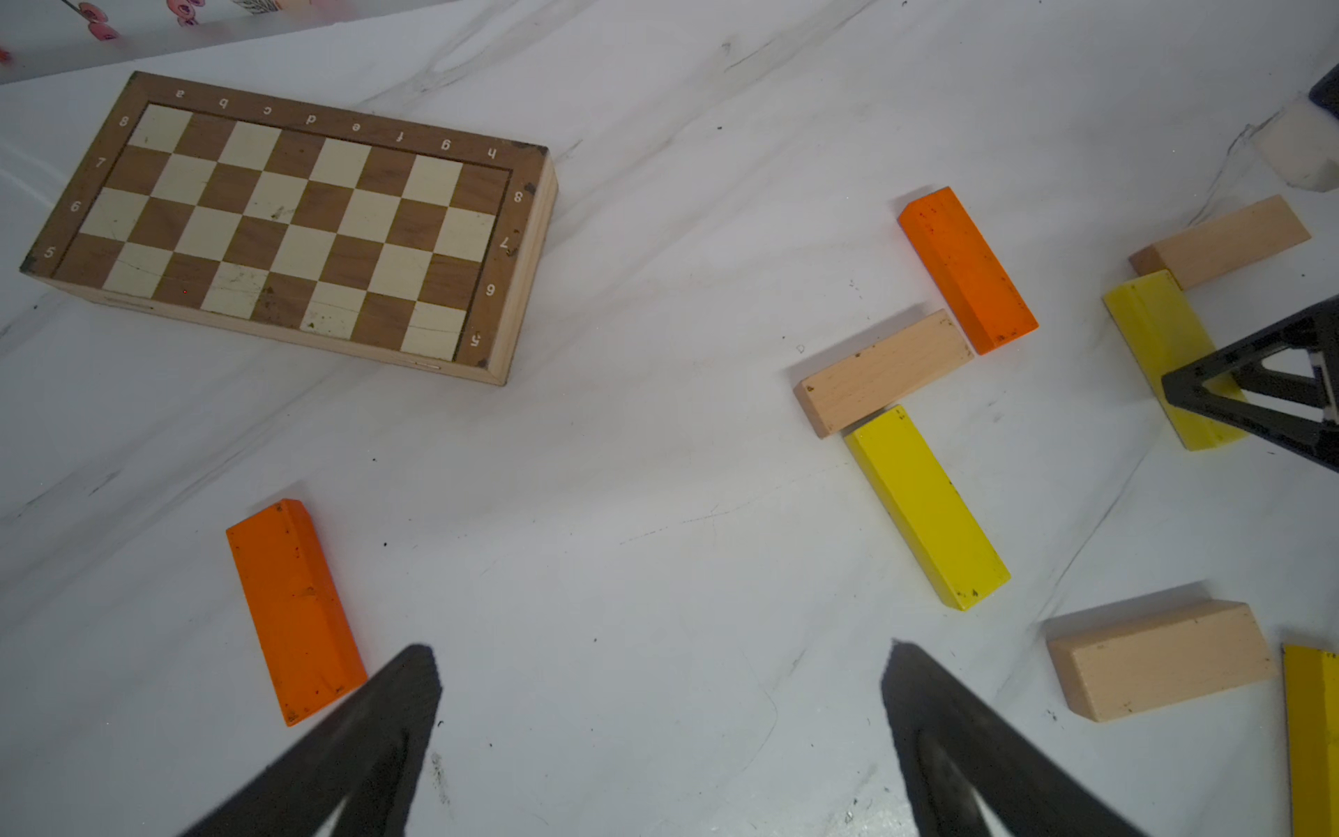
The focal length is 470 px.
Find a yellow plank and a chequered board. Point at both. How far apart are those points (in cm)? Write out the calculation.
Yellow plank: pixel (964, 568), depth ≈ 21.7 cm
Chequered board: pixel (286, 224), depth ≈ 23.9 cm
Difference in the image plane ≈ 36.7 cm
Depth difference = 23.9 - 21.7 = 2.2 cm
Straight-line distance = √(difference in the image plane² + depth difference²) = √(36.7² + 2.2²) = 36.8 cm
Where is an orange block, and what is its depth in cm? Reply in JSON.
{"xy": [309, 649], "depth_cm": 20.6}
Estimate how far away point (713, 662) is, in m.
0.22
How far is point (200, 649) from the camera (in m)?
0.22
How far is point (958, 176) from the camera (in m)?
0.29
